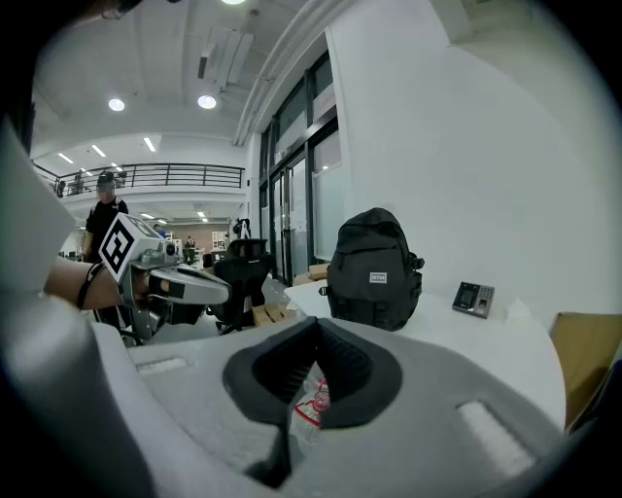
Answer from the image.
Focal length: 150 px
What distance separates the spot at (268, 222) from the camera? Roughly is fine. About 12ft
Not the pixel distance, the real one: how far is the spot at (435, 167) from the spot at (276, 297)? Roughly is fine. About 9ft
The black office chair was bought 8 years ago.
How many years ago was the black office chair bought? The black office chair was bought 8 years ago.
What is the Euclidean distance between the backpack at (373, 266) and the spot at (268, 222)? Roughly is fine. About 11ft
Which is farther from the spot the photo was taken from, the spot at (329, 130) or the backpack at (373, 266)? The spot at (329, 130)
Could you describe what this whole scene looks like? This is a wide, fisheye view of a bright indoor space with white walls, a high ceiling and a railed upper level. A gripper with dark jaws fills the foreground, with a white table behind it. Someone in dark clothes stands on the left, and another handheld device with a black-and-white marker is visible there too.
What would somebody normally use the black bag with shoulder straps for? It is normally used for carrying belongings on your back.
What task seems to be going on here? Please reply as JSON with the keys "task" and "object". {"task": "gripping or handling an item with a gripper", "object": "clear item with red and white markings"}
